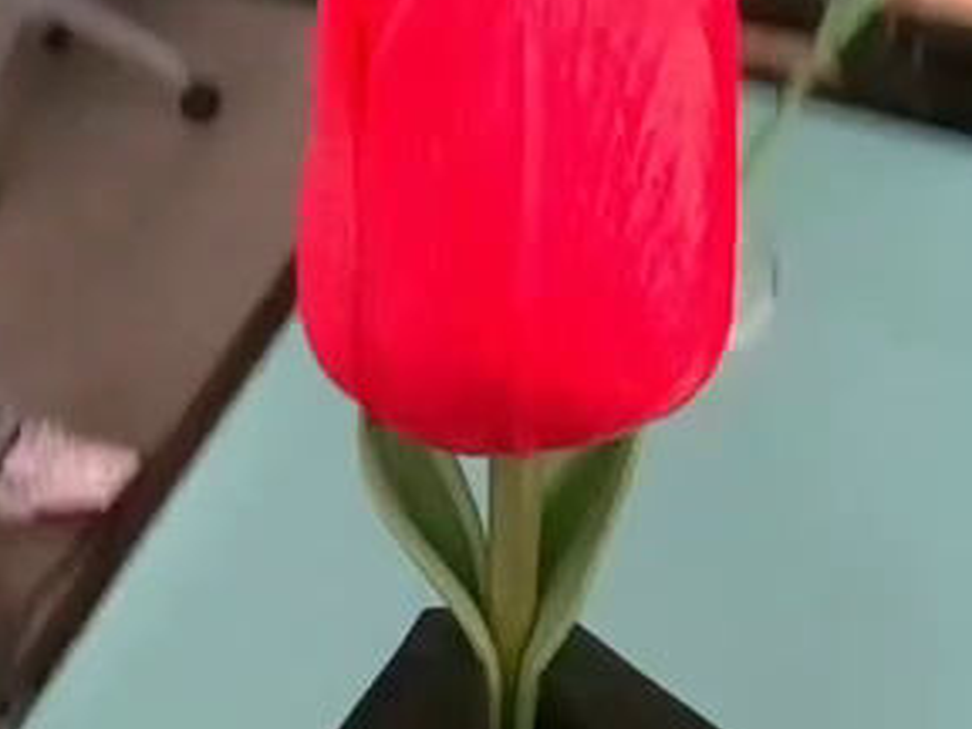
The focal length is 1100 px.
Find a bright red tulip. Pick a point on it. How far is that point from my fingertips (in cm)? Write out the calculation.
Where the fingertips would meet: pixel (526, 660), depth ≈ 10.9 cm
Bright red tulip: pixel (521, 136), depth ≈ 7.9 cm
Ahead = object depth − fingertip depth = 7.9 − 10.9 = -3.0 cm
Right of the fingertips ≈ -0.3 cm
Down from the fingertips ≈ -4.3 cm
Distance = √(ahead² + right² + down²) = √((-3.0)² + (-0.3)² + (-4.3)²) = 5.3 cm
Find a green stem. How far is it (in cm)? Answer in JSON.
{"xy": [514, 470], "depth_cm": 9.1}
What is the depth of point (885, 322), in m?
0.46
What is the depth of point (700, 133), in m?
0.08
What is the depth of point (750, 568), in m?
0.42
